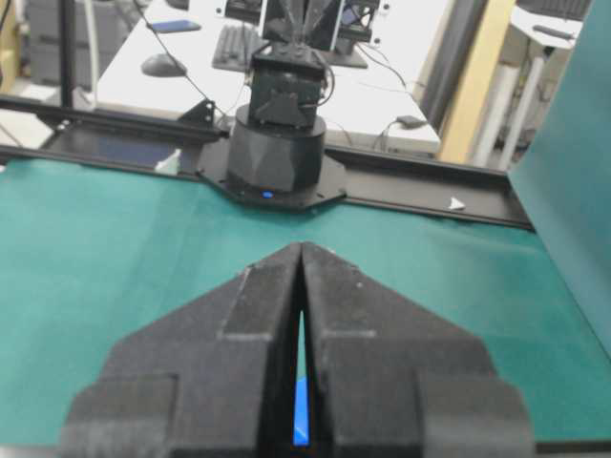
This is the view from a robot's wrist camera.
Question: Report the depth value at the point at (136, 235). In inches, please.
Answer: Somewhere near 27.2 inches.

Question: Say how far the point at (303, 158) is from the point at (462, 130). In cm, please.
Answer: It comes to 82.2 centimeters.

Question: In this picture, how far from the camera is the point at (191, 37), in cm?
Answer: The camera is 145.9 centimeters from the point at (191, 37).

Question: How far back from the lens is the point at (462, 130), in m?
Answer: I'd say 1.486 meters.

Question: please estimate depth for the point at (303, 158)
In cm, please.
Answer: I'd estimate 77.7 centimeters.

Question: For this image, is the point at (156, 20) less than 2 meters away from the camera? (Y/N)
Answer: Y.

